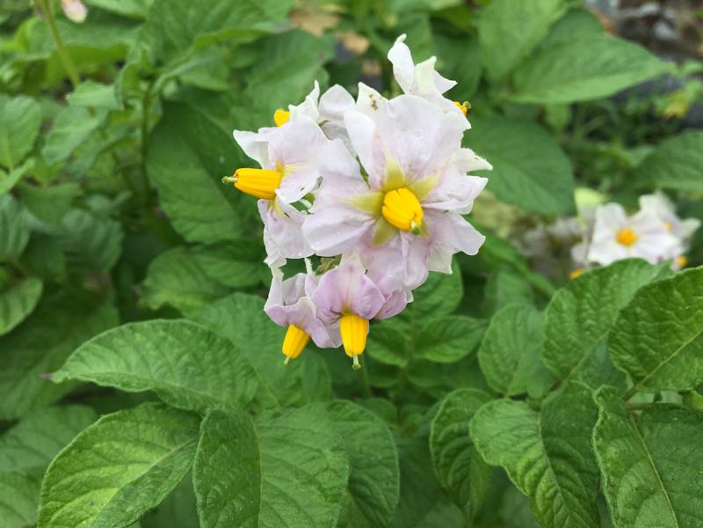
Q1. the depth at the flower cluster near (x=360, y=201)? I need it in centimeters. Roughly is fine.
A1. 17

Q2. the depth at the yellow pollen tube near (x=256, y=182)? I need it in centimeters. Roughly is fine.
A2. 18

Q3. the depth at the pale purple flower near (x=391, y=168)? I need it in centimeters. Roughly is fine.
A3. 17

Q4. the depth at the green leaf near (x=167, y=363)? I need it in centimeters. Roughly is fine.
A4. 20

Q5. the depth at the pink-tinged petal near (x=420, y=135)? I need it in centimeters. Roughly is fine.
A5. 17

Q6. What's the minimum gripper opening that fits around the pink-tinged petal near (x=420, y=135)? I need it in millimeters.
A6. 14

